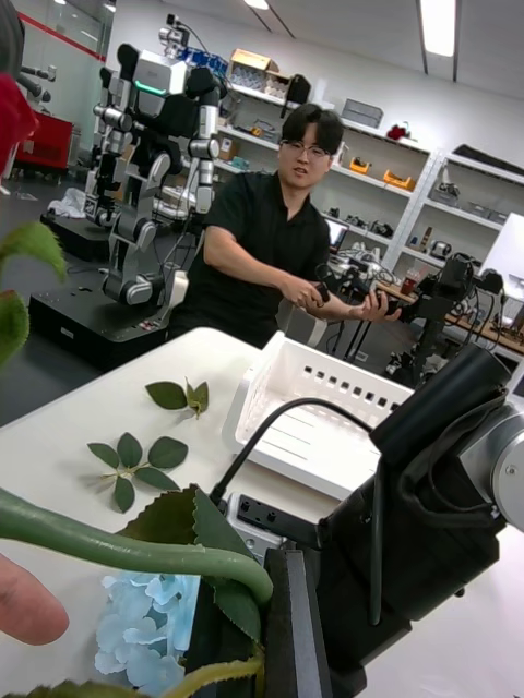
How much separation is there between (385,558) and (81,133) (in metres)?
7.293

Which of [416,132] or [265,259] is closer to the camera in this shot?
[265,259]

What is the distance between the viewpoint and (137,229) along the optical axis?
215.6 centimetres

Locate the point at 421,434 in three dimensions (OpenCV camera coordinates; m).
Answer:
(0.104, 0.055, 0.273)

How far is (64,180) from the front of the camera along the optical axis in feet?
20.555

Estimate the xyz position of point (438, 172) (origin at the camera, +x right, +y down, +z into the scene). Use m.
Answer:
(2.078, -2.060, 4.945)

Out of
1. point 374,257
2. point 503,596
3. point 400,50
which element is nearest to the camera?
point 503,596

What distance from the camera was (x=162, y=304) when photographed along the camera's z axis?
8.675 ft

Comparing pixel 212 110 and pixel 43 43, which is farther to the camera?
pixel 43 43

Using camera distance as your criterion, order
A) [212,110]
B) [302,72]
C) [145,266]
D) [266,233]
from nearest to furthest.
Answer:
[266,233] → [212,110] → [145,266] → [302,72]

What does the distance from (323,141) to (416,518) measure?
1.141 metres

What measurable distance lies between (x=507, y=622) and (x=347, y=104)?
5950 mm

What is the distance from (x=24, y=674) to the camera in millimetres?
312

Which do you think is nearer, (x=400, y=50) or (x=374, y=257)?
(x=374, y=257)

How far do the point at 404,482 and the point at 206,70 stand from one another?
2.063m

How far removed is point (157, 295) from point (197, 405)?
2.036 meters

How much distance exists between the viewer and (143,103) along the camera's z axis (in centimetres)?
196.2

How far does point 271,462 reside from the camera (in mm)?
589

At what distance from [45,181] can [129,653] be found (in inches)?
267.08

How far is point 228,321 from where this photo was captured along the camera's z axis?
1425 millimetres

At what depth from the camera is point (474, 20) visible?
374.3cm

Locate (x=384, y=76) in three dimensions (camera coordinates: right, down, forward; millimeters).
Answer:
(1540, -3363, 5215)

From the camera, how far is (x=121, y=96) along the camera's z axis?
210.1 centimetres
